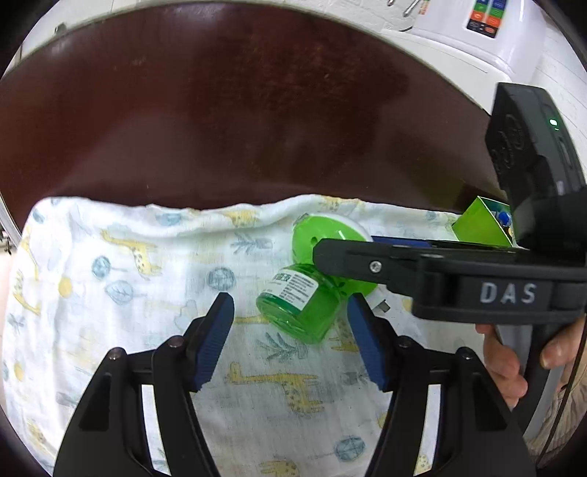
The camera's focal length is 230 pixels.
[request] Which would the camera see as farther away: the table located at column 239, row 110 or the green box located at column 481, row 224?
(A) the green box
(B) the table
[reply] (A)
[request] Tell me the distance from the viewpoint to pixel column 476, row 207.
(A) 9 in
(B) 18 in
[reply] (A)
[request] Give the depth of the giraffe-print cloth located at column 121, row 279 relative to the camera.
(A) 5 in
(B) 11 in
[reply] (A)
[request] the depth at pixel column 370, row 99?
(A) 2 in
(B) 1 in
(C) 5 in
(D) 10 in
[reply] (C)
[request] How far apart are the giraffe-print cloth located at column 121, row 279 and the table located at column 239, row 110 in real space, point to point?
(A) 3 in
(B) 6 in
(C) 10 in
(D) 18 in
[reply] (B)
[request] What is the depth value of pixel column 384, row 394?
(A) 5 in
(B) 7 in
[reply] (A)
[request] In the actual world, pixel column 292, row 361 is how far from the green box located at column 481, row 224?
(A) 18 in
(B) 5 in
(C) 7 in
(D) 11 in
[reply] (D)
